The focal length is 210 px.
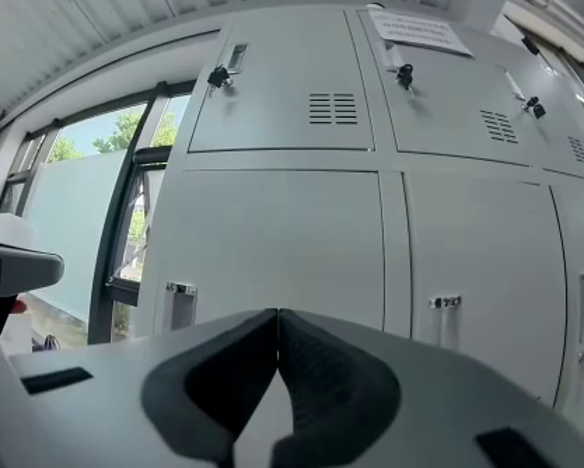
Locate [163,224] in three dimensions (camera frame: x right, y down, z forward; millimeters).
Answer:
(-166, -9, 248)

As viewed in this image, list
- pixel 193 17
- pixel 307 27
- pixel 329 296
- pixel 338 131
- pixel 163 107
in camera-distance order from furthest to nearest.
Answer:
pixel 163 107
pixel 193 17
pixel 307 27
pixel 338 131
pixel 329 296

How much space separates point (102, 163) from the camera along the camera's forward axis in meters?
1.256

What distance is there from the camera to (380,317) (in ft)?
0.694

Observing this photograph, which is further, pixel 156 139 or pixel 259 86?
pixel 156 139

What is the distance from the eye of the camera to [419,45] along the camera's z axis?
0.944 ft

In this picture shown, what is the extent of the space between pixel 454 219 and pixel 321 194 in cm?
16.8

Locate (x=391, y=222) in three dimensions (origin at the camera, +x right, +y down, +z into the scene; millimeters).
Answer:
(113, -12, 230)

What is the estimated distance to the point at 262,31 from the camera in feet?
1.063

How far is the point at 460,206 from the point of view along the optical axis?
8.93 inches

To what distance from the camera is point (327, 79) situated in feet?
0.919

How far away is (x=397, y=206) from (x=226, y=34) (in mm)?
497

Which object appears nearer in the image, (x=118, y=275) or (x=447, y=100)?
(x=447, y=100)

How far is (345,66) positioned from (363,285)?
33.8cm

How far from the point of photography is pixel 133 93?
1313 mm

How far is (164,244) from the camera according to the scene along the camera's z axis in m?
0.243

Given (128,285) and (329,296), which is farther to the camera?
(128,285)

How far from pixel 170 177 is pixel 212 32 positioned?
1.483 m

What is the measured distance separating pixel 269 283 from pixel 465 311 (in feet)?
0.745

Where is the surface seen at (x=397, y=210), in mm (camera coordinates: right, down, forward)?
(122, -25, 232)

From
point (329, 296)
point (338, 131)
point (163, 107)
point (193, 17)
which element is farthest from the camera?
point (163, 107)

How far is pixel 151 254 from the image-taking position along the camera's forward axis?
0.791ft

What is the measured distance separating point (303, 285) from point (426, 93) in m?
0.347
